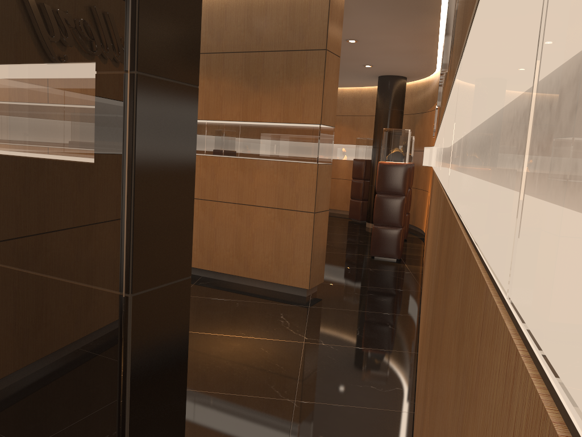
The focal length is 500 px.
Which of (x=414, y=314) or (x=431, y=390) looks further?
(x=414, y=314)

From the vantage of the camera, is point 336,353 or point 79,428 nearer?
point 79,428

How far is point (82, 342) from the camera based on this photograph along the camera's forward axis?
1809mm

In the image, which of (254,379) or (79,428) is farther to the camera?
(254,379)

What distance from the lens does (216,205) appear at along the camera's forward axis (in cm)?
584

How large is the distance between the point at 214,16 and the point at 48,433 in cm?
494

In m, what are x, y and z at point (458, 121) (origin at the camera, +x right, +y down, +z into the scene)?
(0.43, -0.25, 1.30)

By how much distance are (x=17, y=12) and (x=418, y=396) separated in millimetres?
2289

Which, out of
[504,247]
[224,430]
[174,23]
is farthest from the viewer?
[224,430]

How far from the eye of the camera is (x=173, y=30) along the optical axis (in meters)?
2.08

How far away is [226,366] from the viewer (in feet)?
11.9

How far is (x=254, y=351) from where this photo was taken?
3.92 m

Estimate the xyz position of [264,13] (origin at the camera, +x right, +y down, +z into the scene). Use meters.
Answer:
(-0.29, -2.17, 5.36)

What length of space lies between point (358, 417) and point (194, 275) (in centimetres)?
349

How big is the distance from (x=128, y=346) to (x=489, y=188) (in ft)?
6.11

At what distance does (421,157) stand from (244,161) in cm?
642

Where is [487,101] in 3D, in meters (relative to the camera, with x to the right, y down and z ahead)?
(0.24, -0.14, 0.62)

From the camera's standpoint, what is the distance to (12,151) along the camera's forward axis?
56.0 inches

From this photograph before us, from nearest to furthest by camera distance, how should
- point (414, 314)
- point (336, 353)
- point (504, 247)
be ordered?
point (504, 247), point (336, 353), point (414, 314)

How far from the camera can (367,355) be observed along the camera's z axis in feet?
13.1

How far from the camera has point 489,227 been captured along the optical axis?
49cm

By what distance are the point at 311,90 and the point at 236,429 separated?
3492 mm

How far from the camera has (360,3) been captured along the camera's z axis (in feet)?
19.2
